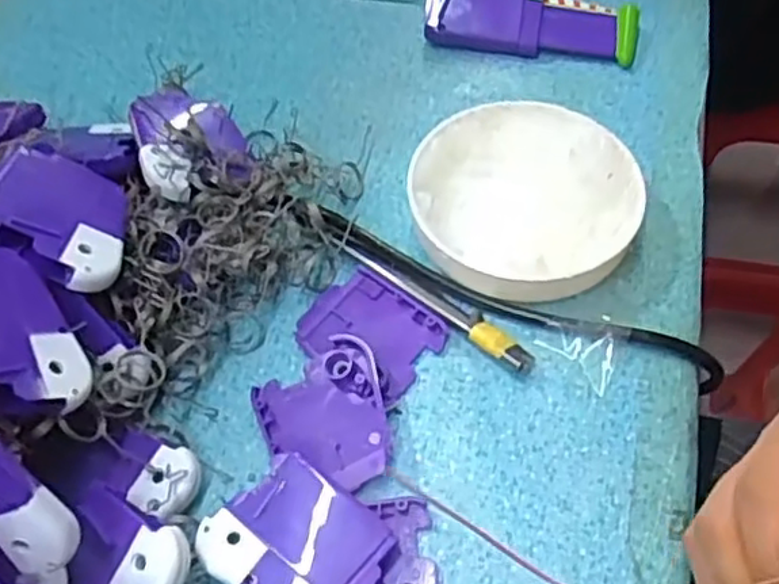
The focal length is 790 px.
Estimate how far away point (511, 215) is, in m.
0.356
